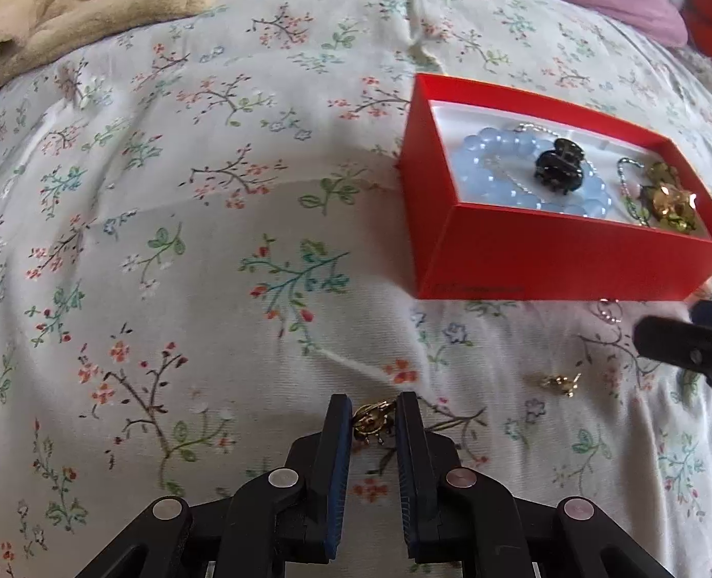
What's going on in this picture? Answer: A robotic gripper is pinching a small gold-coloured trinket above a flowery cloth, beside an open red box holding beads and other accessories.
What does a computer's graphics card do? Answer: It processes and renders the images that are shown on a display.
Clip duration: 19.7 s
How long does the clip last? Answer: 19.7 seconds
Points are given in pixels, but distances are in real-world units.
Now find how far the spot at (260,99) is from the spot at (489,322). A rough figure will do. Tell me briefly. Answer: About 19 cm apart.
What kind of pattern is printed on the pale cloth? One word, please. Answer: Floral
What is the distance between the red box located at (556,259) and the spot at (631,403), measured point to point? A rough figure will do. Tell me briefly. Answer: It comes to 8 cm.
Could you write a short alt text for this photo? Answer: A black gripper holds a small piece of gold-coloured jewelry near an open red box on floral fabric.
